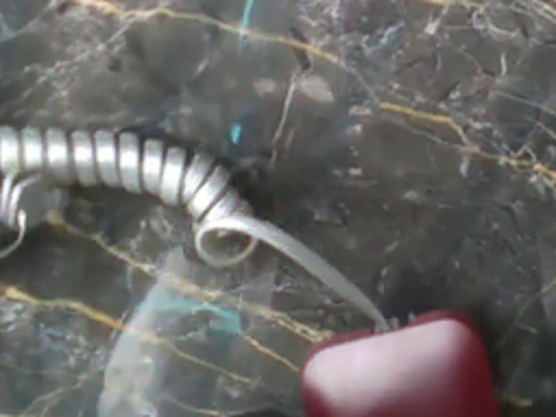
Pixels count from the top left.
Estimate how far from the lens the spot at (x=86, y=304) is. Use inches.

10.5 in.

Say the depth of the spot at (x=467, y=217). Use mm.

244 mm.

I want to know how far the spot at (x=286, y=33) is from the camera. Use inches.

9.1 in.

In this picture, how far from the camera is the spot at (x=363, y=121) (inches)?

9.4 in.

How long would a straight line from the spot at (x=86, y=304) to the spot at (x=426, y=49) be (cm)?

11.0 cm.

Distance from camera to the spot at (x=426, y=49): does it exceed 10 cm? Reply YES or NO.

YES.

